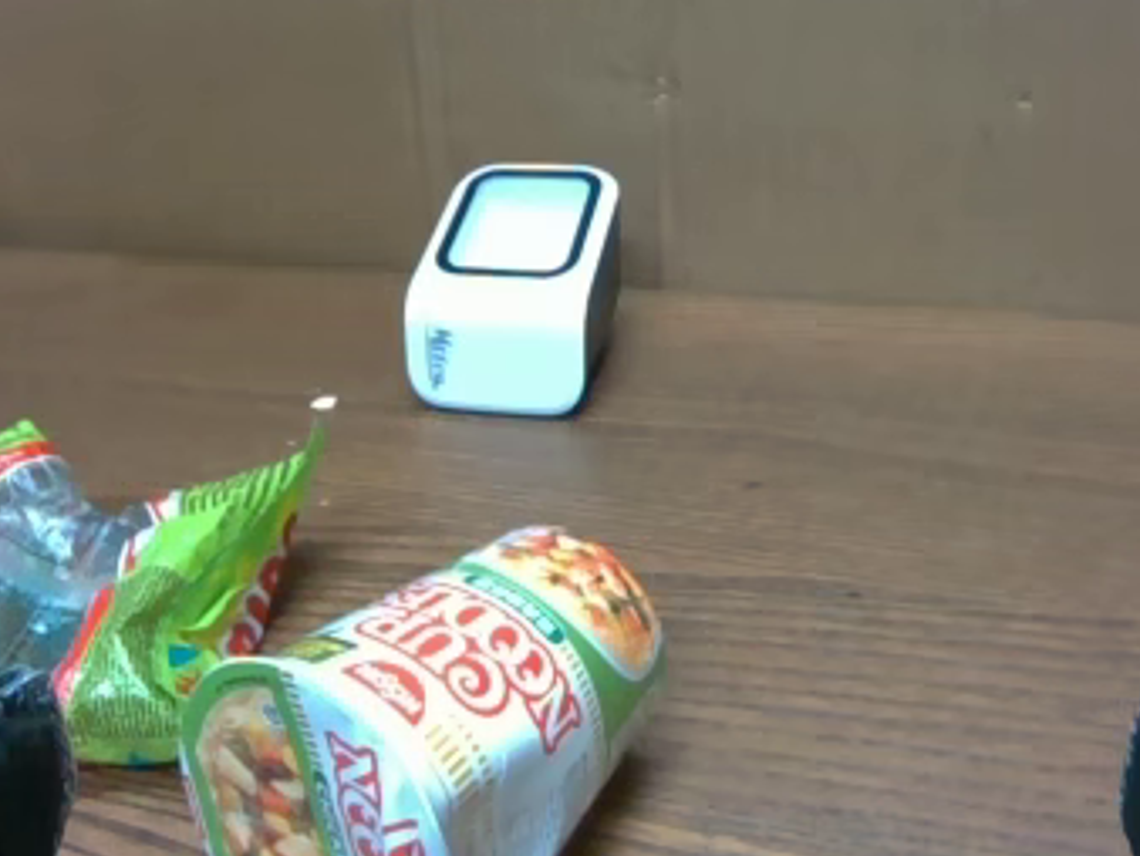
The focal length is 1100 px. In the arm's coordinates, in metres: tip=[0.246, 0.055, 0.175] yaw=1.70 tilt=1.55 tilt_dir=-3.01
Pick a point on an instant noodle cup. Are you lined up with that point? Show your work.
Instant noodle cup: pixel (403, 753)
Going straight down, the gripper lands: below the picture
Gap right in the picture ≈ -0.046 m
Gap up in the picture ≈ 0.099 m
Picture right, in the arm's axes = (cos(yaw), sin(yaw)) = (cos(1.70), sin(1.70)) = (-0.129, 0.992)
Picture up, in the arm's axes = (-sin(yaw), cos(yaw)) = (-0.992, -0.129)
Move = gap right · picture right + gap up · picture up = -0.046 · (-0.129, 0.992) + 0.099 · (-0.992, -0.129) = (-0.092, -0.058) m
New position = tip + move = (0.246, 0.055) + (-0.092, -0.058) = (0.154, -0.003) m
Length of the move = √((-0.092)² + (-0.058)²) = 0.109 m
Lined up (within 0.02 m)? 0.109 ≥ 0.02, so no
